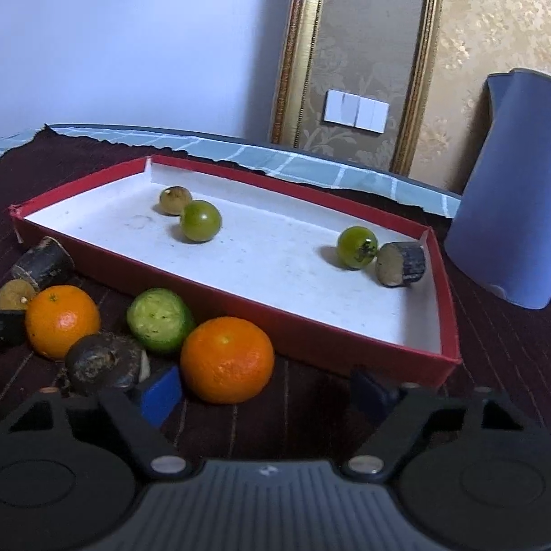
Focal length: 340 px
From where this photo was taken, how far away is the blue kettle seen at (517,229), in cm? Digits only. 24.9
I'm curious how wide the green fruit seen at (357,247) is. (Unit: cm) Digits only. 3.2
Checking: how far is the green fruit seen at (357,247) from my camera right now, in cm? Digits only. 25.0
